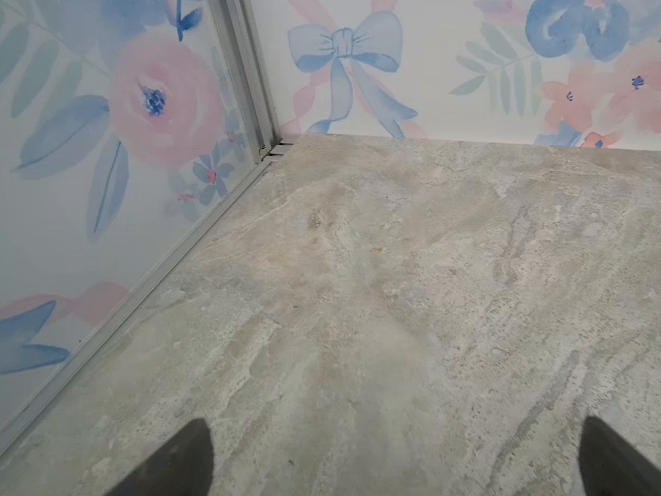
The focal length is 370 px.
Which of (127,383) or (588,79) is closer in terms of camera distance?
(127,383)

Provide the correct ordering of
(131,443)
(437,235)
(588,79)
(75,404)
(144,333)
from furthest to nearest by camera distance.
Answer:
(588,79) > (437,235) > (144,333) > (75,404) > (131,443)

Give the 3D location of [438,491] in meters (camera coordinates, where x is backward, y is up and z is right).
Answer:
(-0.178, -0.108, 0.052)

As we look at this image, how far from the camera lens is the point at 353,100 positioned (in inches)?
18.85

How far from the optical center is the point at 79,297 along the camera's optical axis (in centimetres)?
35.4

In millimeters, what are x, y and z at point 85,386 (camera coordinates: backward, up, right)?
(-267, -78, -147)

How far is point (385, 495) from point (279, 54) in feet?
1.51

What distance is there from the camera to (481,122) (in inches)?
17.04

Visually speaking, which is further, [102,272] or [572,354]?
[102,272]

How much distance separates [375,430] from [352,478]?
24 millimetres

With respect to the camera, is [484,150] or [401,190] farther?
[484,150]

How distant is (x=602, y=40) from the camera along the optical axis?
0.34 m

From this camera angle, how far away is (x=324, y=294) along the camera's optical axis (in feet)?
0.93

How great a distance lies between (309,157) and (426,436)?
32.5 cm

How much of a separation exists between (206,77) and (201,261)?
0.23 m

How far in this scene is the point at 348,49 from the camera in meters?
0.44

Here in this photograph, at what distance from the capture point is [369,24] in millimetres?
418

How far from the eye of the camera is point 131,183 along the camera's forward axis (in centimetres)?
38.4

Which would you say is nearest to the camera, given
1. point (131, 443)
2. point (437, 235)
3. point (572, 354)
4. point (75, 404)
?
point (572, 354)

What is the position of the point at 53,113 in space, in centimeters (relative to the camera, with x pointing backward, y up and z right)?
(-31.5, 9.6, -20.2)

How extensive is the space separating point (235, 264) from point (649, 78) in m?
0.45

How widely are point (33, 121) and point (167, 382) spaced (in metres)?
0.20

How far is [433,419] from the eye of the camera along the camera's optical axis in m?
0.20
